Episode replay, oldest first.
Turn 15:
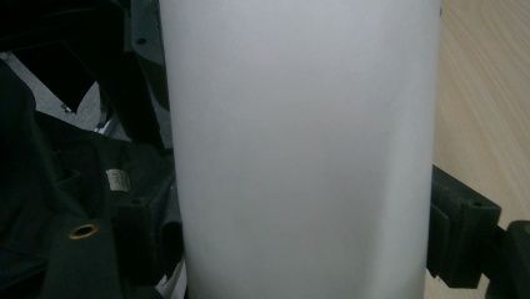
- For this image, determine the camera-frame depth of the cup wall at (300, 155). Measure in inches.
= 2.1
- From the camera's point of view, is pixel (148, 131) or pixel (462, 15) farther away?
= pixel (148, 131)
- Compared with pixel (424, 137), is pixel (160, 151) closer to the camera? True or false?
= false
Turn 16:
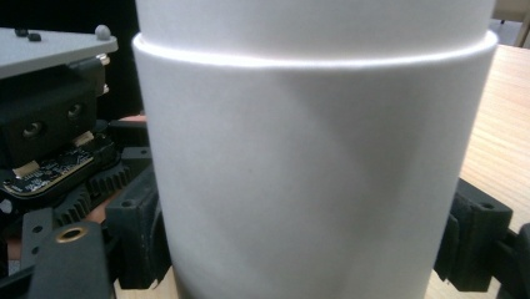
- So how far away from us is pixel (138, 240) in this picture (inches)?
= 2.6
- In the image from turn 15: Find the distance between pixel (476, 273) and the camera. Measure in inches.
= 2.7
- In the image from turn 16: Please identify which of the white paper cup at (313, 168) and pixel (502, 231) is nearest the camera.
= white paper cup at (313, 168)
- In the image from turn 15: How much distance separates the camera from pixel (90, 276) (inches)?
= 2.0
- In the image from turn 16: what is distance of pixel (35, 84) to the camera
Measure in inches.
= 4.4
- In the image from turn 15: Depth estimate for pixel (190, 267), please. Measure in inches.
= 2.7
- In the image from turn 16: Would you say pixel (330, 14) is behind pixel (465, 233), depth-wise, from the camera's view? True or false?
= false
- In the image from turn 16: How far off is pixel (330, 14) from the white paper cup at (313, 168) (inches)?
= 0.9
